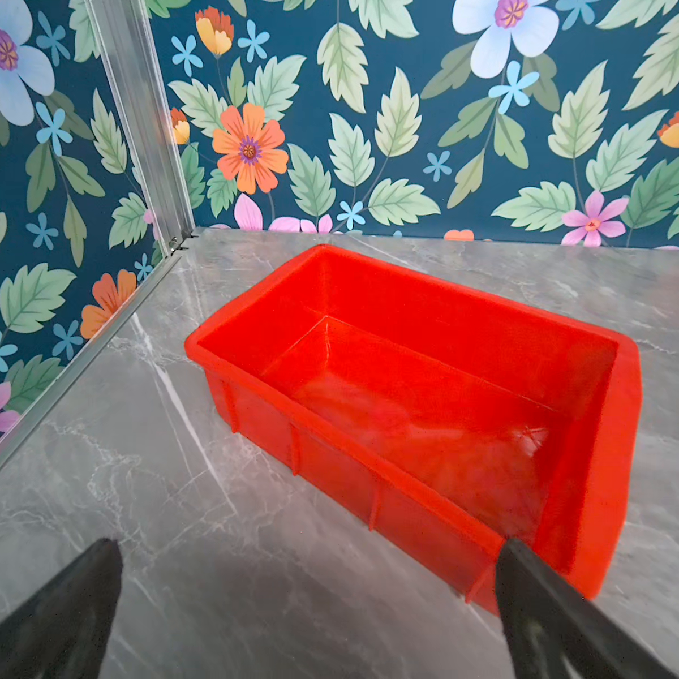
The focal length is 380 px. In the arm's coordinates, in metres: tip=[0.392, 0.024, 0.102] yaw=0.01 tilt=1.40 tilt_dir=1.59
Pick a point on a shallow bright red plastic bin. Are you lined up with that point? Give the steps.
Shallow bright red plastic bin: pixel (446, 404)
Going straight down, the gripper lands at: (329, 667)
Error right in the image: about 0.076 m
Error up in the image: about 0.121 m
Image right, in the arm's axes = (cos(yaw), sin(yaw)) = (cos(0.01), sin(0.01)) = (1.000, 0.010)
Image up, in the arm's axes = (-sin(yaw), cos(yaw)) = (-0.010, 1.000)
Move = error right * image right + error up * image up = 0.076 * (1.000, 0.010) + 0.121 * (-0.010, 1.000) = (0.075, 0.122) m
Goal = tip + move = (0.392, 0.024) + (0.075, 0.122) = (0.467, 0.146) m
Length of the move = sqrt(0.075^2 + 0.122^2) = 0.143 m
Lined up (within 0.02 m)? 0.143 >= 0.02, so no
